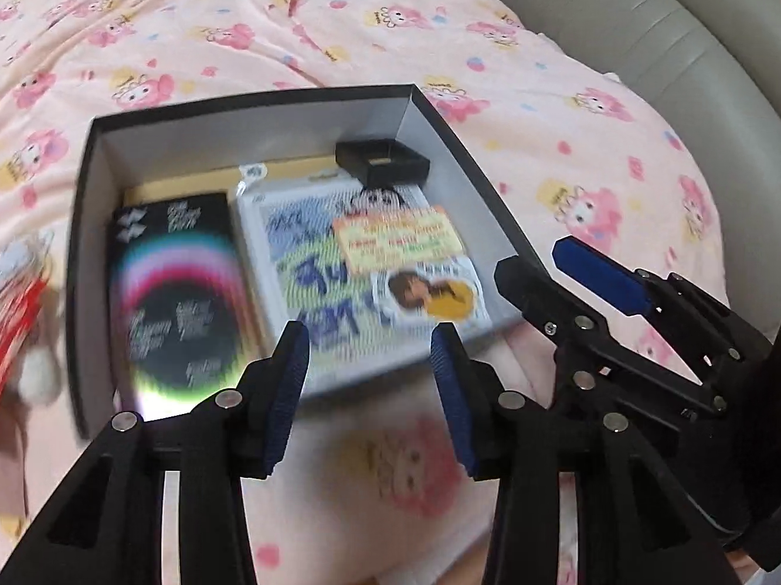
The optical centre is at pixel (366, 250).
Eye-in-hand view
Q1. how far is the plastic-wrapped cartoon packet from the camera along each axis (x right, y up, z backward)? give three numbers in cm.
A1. 0.3, -1.5, -27.4

